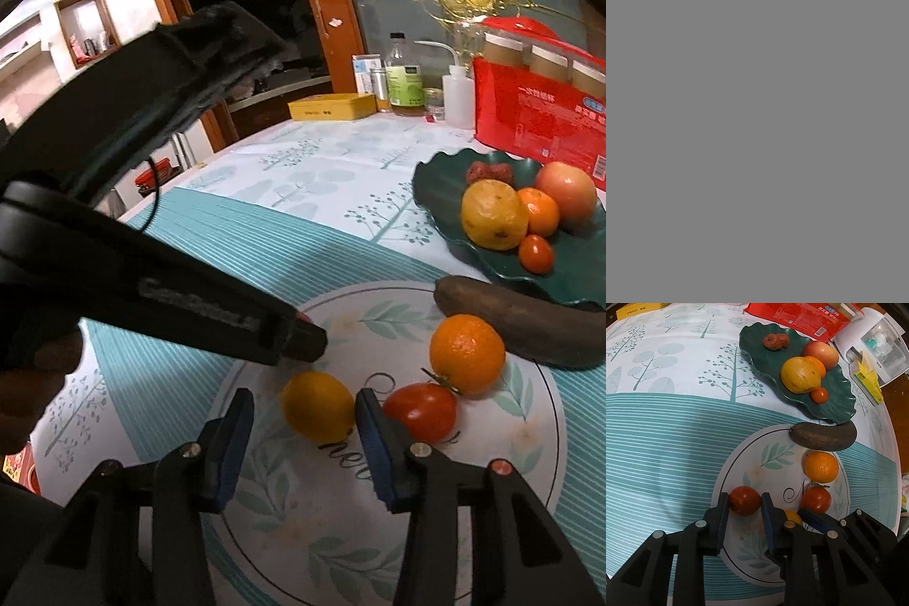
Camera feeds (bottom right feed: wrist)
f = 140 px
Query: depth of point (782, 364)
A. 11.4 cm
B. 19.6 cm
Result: B. 19.6 cm
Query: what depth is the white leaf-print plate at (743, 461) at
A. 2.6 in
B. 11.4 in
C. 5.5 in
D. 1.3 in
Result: C. 5.5 in
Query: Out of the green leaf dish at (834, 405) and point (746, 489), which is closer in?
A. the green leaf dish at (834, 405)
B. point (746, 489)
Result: B. point (746, 489)
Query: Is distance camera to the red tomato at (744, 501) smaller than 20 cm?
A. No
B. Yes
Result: B. Yes
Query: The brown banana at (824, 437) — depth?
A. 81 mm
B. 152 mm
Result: B. 152 mm
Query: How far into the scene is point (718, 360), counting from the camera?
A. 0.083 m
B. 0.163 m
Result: B. 0.163 m
